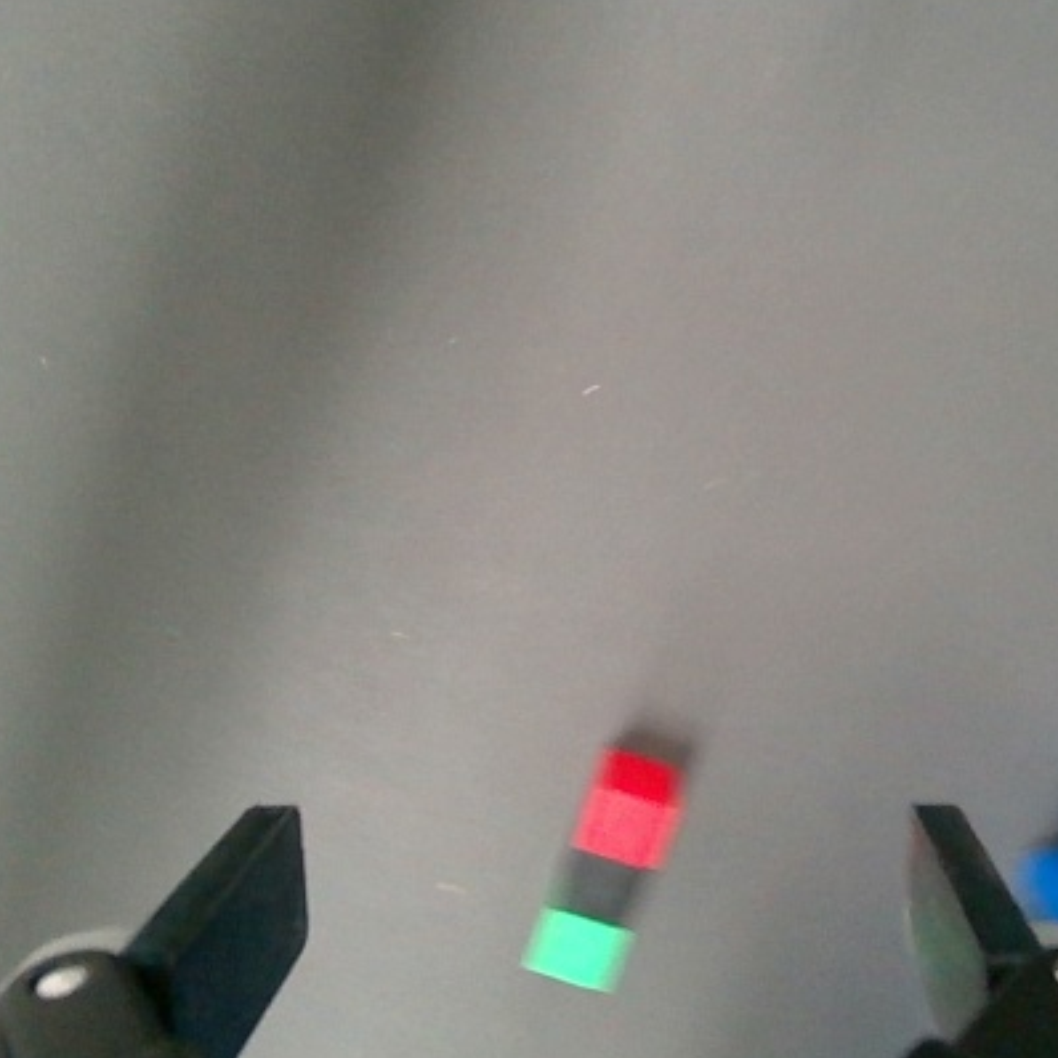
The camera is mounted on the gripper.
The real-world width of the red cube @ x=631, y=809 is close to 0.04 metres.
From the image, the width of the green cube @ x=572, y=947 is estimated at 0.04 metres.
